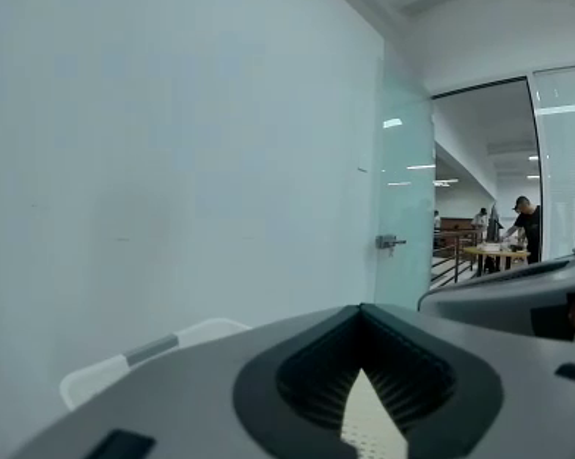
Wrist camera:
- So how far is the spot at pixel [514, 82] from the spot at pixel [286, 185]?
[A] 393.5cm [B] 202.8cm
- [B]
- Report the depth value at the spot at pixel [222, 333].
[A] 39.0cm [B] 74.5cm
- [A]
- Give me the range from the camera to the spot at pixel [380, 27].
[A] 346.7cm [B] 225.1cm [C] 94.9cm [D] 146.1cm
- [D]
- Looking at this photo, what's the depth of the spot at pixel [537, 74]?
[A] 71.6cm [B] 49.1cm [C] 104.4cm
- [A]
